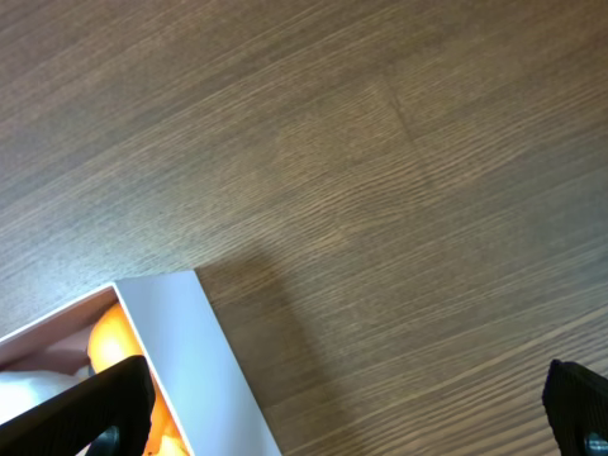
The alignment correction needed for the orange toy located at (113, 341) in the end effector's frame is 15.3 centimetres left and 9.9 centimetres down.
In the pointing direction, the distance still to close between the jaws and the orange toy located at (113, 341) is 12.8 centimetres.
